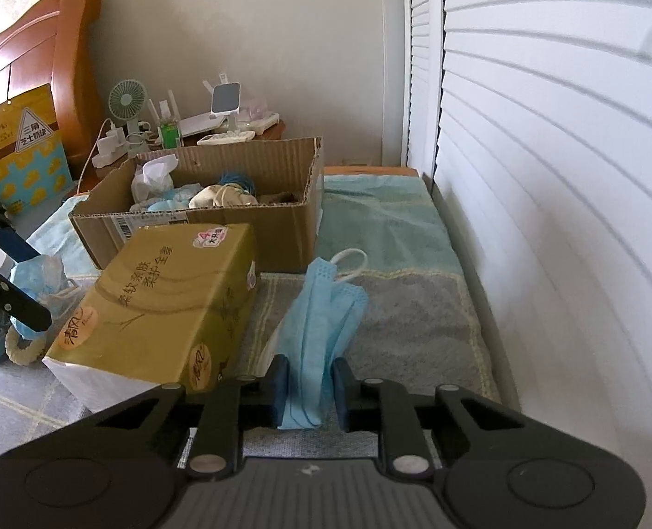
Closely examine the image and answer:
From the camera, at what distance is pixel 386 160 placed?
0.955m

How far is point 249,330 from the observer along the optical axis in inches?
8.89

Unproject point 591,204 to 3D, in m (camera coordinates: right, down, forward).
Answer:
(0.121, -0.029, 0.121)

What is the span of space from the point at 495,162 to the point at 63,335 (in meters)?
0.312

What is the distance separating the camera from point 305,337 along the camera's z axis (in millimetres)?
135

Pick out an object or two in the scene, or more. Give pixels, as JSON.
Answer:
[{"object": "yellow bag", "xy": [18, 144]}]

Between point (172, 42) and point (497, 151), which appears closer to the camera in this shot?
point (497, 151)

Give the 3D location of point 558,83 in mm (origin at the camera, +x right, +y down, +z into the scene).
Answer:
(124, -98, 132)

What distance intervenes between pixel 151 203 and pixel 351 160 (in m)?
0.750

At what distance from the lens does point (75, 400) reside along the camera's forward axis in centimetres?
17.8

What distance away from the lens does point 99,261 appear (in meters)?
0.281

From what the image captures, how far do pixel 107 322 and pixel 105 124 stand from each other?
92.9 centimetres

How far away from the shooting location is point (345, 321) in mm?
153

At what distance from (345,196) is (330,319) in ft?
0.791

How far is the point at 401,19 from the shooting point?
2.270ft

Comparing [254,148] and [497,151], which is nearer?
[497,151]

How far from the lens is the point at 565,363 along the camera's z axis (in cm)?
13.8
